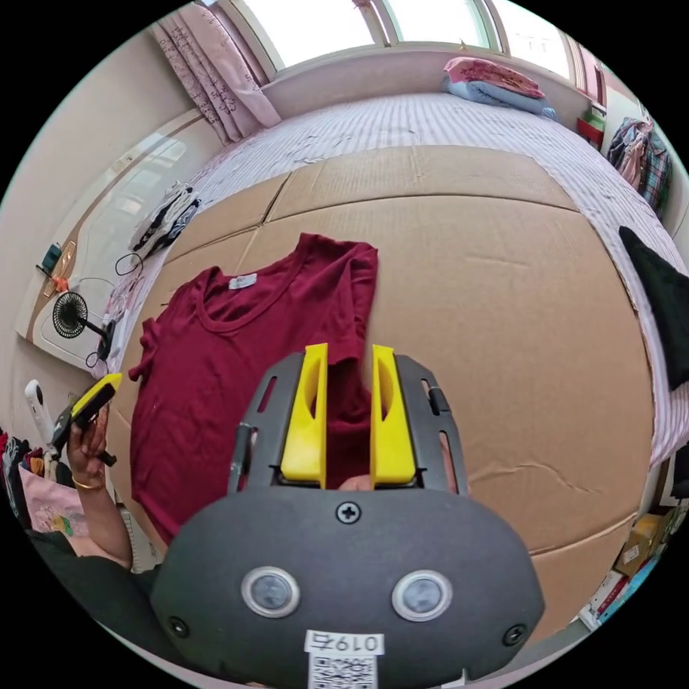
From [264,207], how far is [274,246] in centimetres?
19.1

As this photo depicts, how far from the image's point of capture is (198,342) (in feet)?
1.052

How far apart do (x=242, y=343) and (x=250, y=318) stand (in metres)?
0.039

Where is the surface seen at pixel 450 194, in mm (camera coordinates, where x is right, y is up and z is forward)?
(187, 267, 290)

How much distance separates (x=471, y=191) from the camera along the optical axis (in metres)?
0.281

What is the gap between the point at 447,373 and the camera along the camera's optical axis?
0.639 ft

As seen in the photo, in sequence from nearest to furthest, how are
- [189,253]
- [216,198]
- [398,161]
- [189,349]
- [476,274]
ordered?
[476,274] < [189,349] < [398,161] < [189,253] < [216,198]

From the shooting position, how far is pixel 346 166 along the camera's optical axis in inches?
16.31

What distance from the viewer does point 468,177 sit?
296mm

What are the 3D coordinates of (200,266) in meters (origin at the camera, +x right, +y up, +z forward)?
(-0.368, 0.200, 0.446)

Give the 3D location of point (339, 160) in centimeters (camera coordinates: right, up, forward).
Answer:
(-1.7, 49.2, 44.0)

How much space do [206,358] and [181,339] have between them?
0.115 m

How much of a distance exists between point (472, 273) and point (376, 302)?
0.423 feet

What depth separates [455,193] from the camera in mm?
289

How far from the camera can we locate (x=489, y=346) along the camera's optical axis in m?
0.190

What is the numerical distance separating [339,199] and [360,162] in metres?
0.172

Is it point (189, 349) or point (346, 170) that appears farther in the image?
point (346, 170)

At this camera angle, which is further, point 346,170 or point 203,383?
point 346,170

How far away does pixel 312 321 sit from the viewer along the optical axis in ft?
0.854

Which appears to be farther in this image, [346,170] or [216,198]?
[216,198]

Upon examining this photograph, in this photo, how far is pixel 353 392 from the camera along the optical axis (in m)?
0.201

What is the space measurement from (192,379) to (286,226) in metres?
0.335

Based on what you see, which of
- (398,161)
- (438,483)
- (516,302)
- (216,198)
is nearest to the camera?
(438,483)
